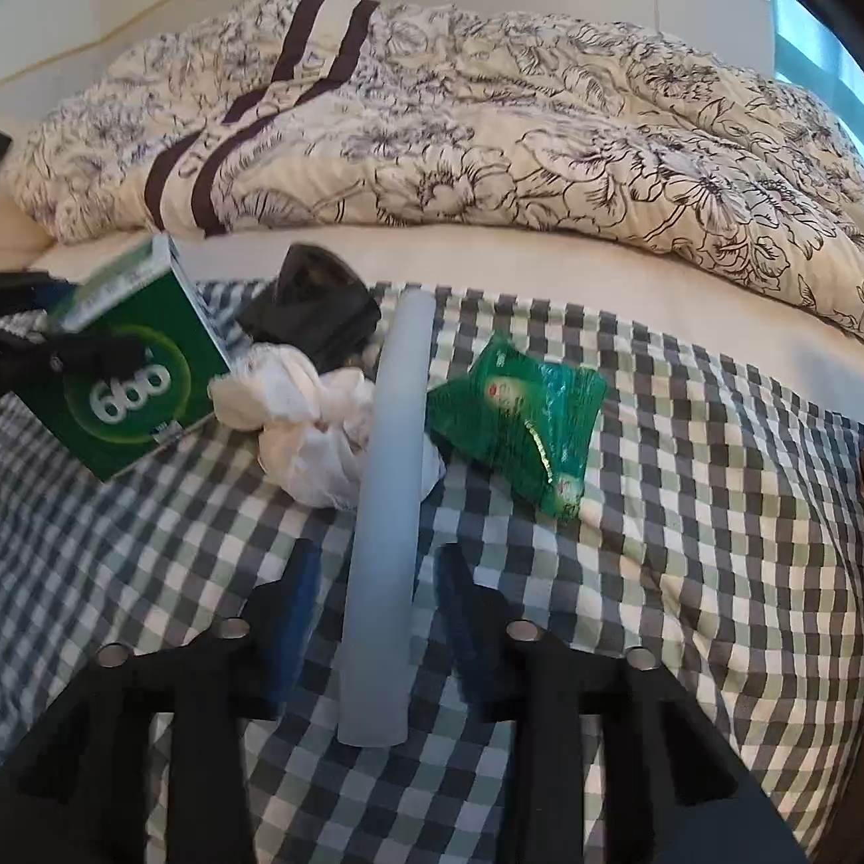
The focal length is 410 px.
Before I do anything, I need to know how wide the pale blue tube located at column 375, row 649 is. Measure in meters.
0.019 m
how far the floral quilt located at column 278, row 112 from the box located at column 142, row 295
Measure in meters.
0.452 m
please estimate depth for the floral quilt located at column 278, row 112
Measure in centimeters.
38.9 cm
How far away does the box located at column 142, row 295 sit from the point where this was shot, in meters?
0.135 m
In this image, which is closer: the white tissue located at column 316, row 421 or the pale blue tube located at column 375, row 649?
the pale blue tube
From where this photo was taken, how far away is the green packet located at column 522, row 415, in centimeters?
14.0 cm
